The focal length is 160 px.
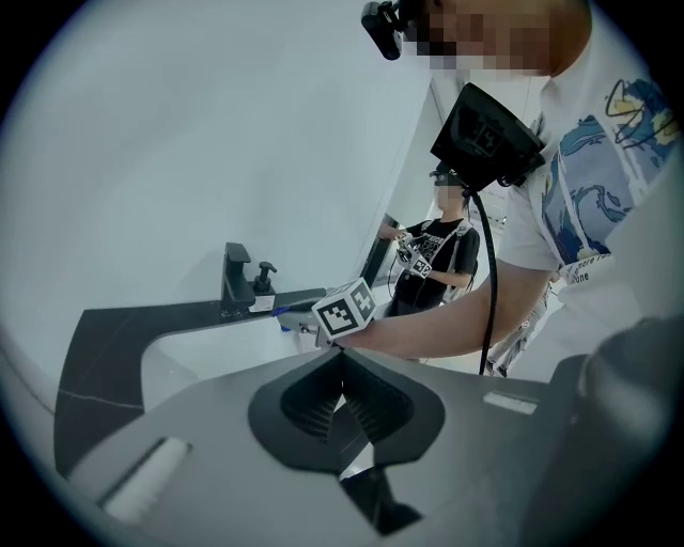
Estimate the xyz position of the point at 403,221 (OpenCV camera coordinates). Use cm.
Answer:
(59.3, -49.5, 150.2)

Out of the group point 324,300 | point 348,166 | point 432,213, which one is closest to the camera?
point 324,300

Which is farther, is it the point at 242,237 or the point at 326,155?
the point at 326,155

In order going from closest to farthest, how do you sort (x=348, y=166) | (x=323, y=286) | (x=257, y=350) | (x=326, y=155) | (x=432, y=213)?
(x=257, y=350) → (x=326, y=155) → (x=348, y=166) → (x=323, y=286) → (x=432, y=213)

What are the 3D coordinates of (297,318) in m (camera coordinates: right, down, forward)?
(-0.085, 0.089, 0.289)

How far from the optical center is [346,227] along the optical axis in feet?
2.199

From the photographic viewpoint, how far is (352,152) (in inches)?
19.80

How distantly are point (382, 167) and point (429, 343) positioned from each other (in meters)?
0.731

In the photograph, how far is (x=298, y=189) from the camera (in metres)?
0.441

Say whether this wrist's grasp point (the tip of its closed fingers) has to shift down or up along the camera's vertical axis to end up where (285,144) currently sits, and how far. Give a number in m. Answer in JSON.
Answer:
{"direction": "up", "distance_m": 0.389}

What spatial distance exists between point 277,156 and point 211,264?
328mm

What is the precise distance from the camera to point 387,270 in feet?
6.555

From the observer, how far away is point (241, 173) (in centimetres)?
31.0

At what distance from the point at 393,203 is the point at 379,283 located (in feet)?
3.401

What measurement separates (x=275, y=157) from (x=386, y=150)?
525 millimetres

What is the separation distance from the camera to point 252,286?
0.417m

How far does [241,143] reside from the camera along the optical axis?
0.275 m

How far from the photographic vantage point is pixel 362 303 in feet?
0.810

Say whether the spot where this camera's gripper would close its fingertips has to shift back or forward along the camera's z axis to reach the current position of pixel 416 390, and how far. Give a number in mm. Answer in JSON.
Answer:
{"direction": "back", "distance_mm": 54}

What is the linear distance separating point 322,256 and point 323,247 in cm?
4.3

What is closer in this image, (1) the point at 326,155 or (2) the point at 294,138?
(2) the point at 294,138

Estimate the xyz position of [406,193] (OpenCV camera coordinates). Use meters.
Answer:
(0.561, -0.691, 1.297)

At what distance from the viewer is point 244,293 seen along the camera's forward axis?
29.1 centimetres

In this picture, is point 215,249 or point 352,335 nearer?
point 352,335

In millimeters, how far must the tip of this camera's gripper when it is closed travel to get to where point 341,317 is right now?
126

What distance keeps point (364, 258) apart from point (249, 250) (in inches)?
23.56

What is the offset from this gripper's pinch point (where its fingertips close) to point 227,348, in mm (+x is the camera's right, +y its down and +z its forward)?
(-303, 143, 226)
